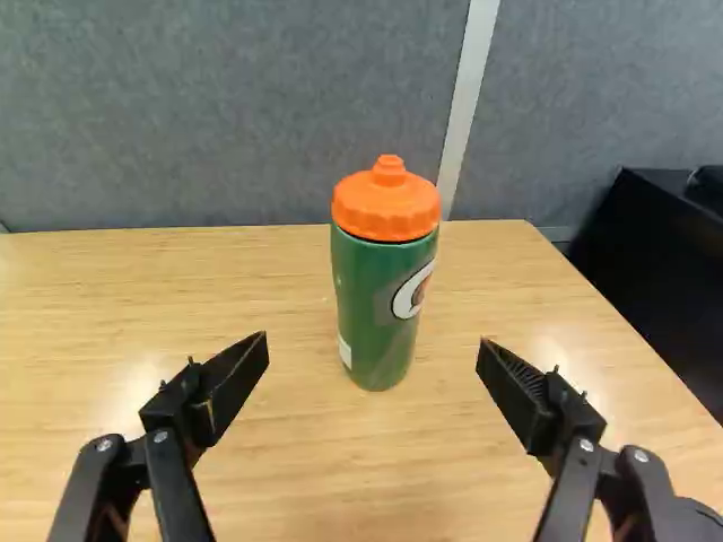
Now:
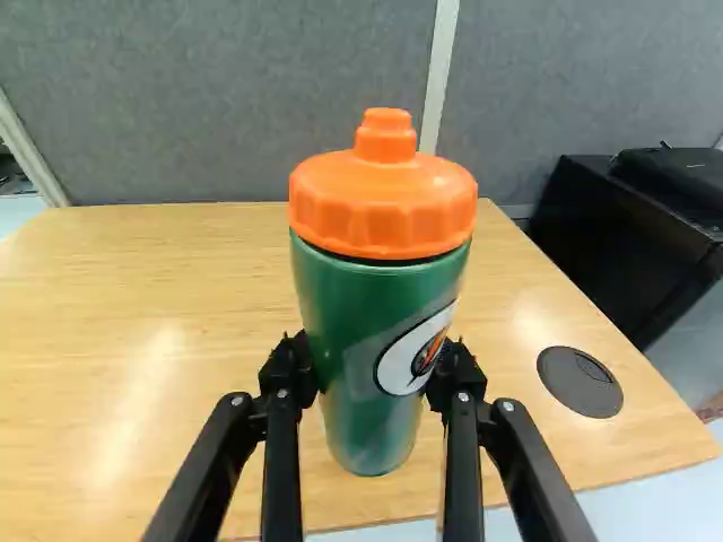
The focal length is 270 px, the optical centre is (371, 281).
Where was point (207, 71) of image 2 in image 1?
[155, 58]
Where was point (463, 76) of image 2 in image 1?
[507, 62]
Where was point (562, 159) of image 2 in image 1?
[622, 172]
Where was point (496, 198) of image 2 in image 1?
[536, 217]
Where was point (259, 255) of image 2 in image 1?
[225, 316]
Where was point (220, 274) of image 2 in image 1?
[165, 352]
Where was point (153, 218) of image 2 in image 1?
[96, 253]
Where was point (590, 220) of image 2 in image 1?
[665, 256]
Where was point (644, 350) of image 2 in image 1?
out of view
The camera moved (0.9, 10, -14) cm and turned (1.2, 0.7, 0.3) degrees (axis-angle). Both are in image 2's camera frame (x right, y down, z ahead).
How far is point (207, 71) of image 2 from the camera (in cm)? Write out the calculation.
Same point in image 1: (155, 58)
Lens distortion: too large to triangulate
Depth ≈ 50.2 cm
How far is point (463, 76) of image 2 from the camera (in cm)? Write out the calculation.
Same point in image 1: (507, 62)
Lens distortion: small
Corrected for the turn = (507, 62) rotated by (-1.2, -0.7, -0.3) degrees = (500, 72)
Shift in x = 500 − 463 = 37 px
Pixels from centre = 500 − 371 = 129 px
Depth = (focal length × move right − pixels from centre × move ahead) / shift = (270 × 0.9 − 129 × (-14)) / 37 = (243 − (-1806)) / 37 = 2049 / 37 = 55.4 cm
